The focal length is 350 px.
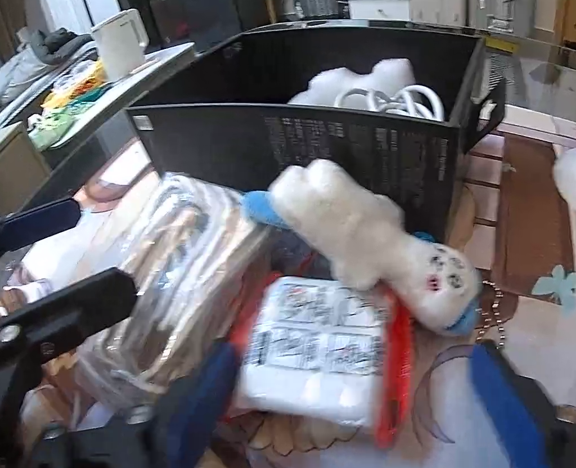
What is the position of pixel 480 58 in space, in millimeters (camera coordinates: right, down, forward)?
(90, -90, 136)

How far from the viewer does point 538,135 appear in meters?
0.20

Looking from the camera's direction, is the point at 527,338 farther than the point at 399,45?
No

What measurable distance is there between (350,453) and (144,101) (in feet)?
0.68

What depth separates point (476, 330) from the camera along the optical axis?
0.12m

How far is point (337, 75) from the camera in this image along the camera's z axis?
0.21 metres

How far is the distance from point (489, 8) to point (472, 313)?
5.987 feet

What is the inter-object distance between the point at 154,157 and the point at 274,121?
10.0cm

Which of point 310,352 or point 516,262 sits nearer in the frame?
point 310,352

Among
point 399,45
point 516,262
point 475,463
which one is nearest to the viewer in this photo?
point 475,463

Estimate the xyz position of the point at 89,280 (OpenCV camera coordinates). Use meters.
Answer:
(-0.067, 0.014, 0.100)

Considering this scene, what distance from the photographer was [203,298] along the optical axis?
0.405 feet

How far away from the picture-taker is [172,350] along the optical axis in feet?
0.39

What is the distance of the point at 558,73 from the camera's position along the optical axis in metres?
0.28

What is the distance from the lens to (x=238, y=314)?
0.13 m

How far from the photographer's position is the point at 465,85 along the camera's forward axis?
0.11 m

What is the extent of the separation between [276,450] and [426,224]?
104 mm

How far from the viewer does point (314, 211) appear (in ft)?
0.34

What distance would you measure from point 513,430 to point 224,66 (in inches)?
10.26

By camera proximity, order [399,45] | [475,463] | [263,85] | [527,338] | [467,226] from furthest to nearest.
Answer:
[263,85] > [399,45] > [467,226] > [527,338] > [475,463]

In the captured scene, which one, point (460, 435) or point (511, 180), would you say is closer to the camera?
point (460, 435)

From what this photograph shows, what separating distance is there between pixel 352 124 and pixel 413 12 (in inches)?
74.00

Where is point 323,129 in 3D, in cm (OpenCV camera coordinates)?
(1.2, -3.7, 11.9)
